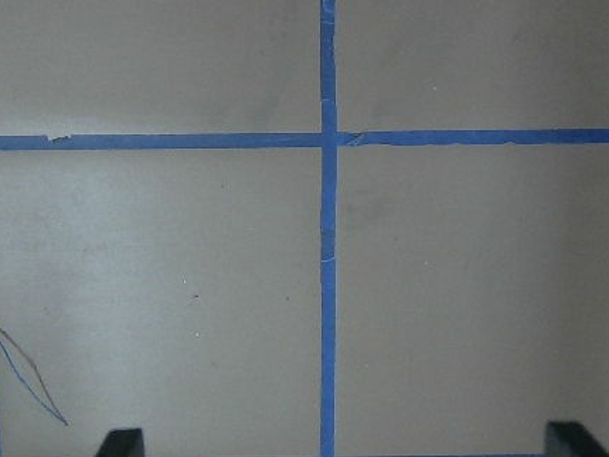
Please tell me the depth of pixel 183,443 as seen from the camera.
49.1 centimeters

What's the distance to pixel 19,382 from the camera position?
47.8 centimeters

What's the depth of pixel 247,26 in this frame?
42.9 centimeters

